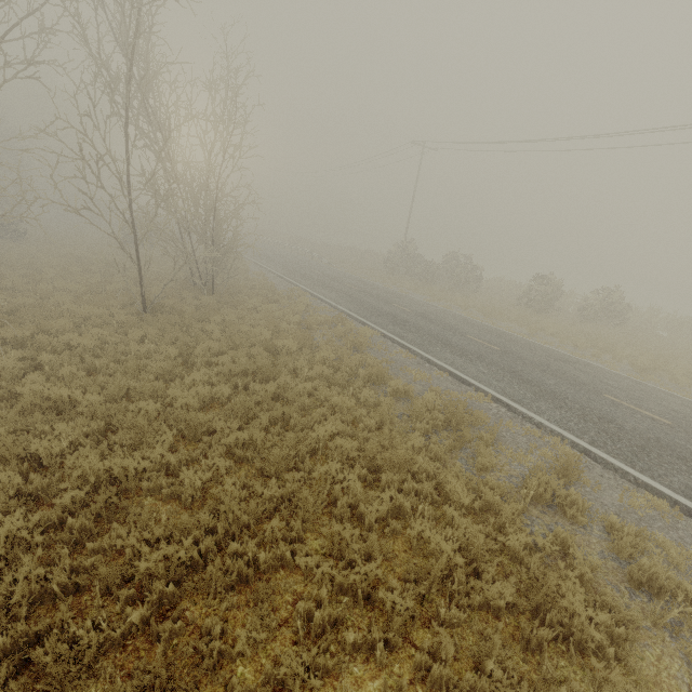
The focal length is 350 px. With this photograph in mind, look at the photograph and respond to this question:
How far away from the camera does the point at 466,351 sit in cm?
1374

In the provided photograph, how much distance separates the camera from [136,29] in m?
10.7

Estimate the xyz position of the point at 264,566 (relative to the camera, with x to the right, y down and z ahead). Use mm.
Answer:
(-1115, 3006, 4727)

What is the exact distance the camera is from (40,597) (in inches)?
160

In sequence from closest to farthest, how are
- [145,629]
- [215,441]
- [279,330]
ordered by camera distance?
[145,629] < [215,441] < [279,330]

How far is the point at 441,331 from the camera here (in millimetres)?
16109

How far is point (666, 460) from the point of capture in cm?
803

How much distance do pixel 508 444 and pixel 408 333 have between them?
25.4 feet

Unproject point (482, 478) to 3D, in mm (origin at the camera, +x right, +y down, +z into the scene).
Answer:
(2773, 2686, 7016)

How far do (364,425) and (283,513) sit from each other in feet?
11.1

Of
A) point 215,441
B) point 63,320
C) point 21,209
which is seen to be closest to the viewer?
point 215,441

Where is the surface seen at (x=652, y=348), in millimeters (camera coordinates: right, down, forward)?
(16819, 148, 18984)

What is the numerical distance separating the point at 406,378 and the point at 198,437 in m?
6.45

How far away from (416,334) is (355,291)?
8.61m

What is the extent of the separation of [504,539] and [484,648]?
1.66 meters

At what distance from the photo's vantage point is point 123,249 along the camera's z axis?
1266cm

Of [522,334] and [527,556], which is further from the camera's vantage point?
[522,334]

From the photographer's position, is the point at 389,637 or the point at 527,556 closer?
the point at 389,637

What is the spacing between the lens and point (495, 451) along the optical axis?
794cm

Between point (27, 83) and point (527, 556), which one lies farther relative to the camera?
point (27, 83)
